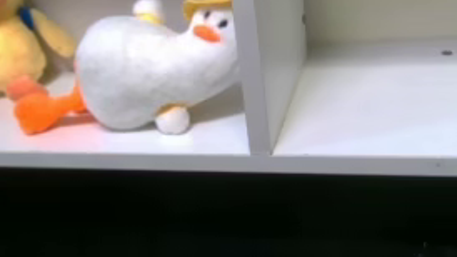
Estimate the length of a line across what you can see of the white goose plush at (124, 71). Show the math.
Real size ≈ 7.5 cm
Endpoints: (118, 17), (132, 128)
Size in pixels = √((132 - 118)² + (128 - 17)²) = 112 px
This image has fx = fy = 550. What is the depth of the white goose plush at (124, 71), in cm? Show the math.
Depth = focal length · real size / size in pixels = 550 · 7.5 / 112 = 36.8 cm
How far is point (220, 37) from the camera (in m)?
0.338
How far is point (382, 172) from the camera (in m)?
0.311
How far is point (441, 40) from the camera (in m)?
0.460
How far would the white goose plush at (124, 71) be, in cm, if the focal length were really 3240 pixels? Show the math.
Depth = focal length · real size / size in pixels = 3240 · 7.5 / 112 = 217.0 cm
